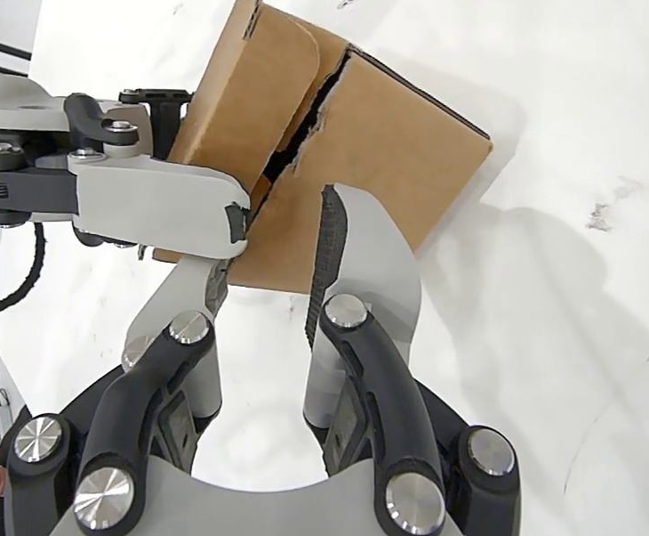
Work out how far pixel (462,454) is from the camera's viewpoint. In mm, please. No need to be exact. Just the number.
78
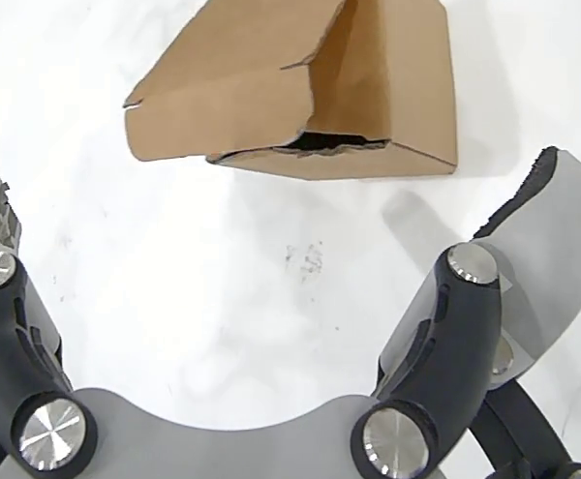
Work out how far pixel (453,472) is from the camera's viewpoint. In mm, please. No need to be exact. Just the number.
224
